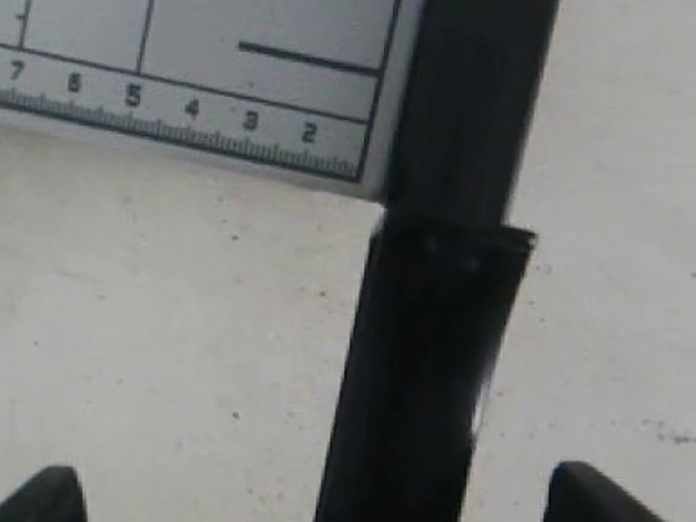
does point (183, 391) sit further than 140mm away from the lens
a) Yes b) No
a
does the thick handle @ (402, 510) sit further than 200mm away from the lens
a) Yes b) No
b
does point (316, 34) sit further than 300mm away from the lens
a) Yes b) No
b
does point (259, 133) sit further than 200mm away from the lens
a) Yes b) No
b
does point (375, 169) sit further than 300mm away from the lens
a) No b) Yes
a
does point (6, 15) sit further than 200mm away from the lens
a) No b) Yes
a
